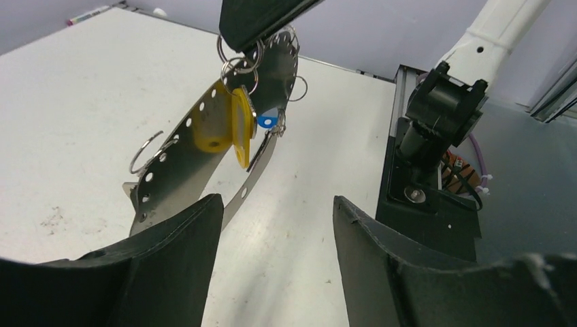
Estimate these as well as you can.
[request] Check whether the end effector's approach axis comes within 0.04 m of the yellow key seen at (x=241, y=129).
[reply] Yes
[request] How far ahead of the fingertips is the yellow key seen at (x=241, y=129), measured along the gripper's pointing direction?
[reply] Around 0.030 m
